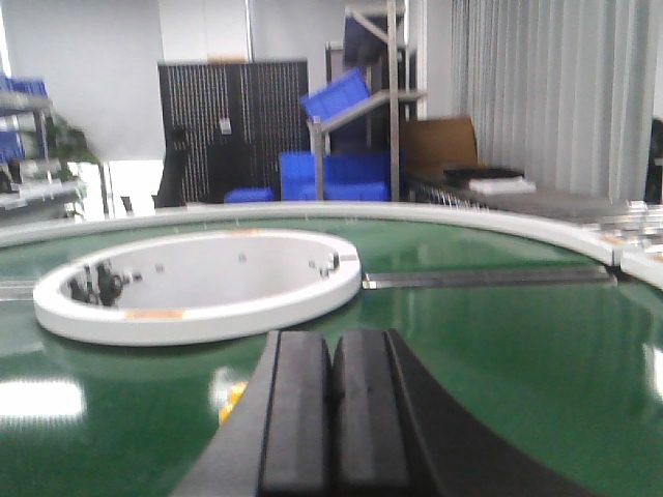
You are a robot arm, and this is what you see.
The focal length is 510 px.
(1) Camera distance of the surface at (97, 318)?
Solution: 27.2 in.
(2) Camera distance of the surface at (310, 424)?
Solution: 3.2 in.
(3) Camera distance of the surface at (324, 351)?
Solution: 4.4 in.
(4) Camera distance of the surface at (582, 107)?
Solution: 97.9 in.
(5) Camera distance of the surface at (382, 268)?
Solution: 41.2 in.
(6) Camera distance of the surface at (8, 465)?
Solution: 17.3 in.
